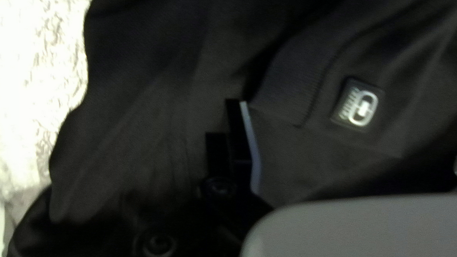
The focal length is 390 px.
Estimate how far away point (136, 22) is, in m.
0.17
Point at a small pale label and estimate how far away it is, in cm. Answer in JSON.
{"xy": [359, 104], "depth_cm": 18.3}
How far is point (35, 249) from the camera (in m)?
0.23
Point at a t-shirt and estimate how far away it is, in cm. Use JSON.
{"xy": [145, 88], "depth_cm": 18.5}
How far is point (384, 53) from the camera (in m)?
0.17
